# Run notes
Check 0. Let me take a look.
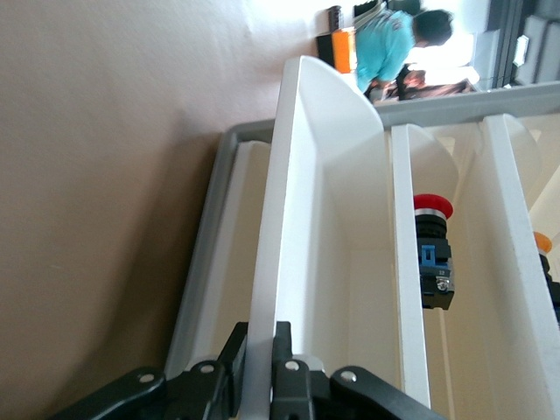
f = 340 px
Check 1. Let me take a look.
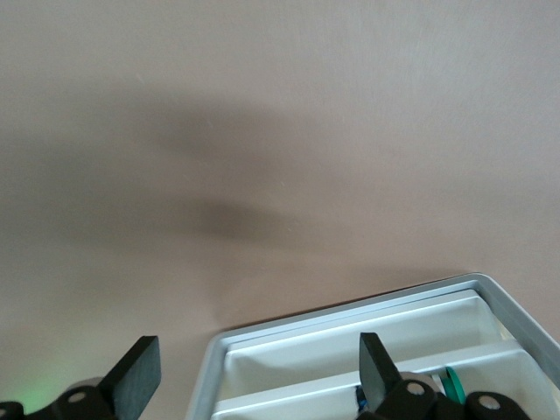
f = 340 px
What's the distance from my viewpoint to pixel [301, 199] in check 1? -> 11.9 in
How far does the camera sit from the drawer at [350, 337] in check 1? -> 12.8 in
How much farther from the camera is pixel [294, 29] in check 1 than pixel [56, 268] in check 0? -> 3.8 in
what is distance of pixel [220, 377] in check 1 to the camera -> 12.5 in
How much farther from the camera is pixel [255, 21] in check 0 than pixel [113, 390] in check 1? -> 10.4 in
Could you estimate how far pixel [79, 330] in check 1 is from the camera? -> 14.7 in
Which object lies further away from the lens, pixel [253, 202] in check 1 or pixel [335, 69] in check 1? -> pixel [253, 202] in check 1
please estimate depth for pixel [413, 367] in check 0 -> 7.1 in
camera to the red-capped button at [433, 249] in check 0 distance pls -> 8.6 in
